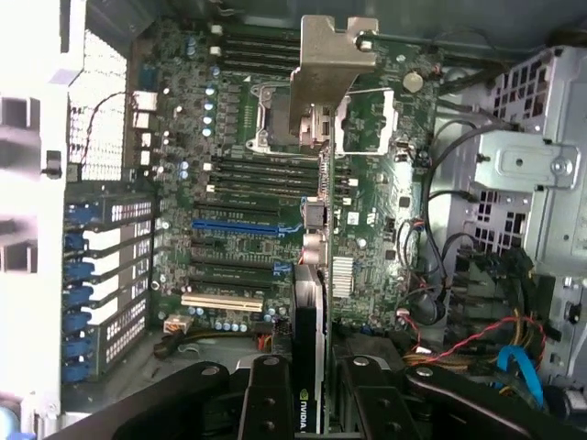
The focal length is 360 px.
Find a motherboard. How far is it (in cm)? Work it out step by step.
Pixel: (248, 187)
Edge pixels: (265, 321), (296, 32)
Span in pixels = √((296 − 265)² + (321 − 32)²) = 291 px
True span ≈ 30.1 cm
Depth = focal length × true span / span in pixels = 360 × 30.1 / 291 = 37.2 cm
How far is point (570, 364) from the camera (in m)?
0.306
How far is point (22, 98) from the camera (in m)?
0.343
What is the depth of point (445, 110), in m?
0.383
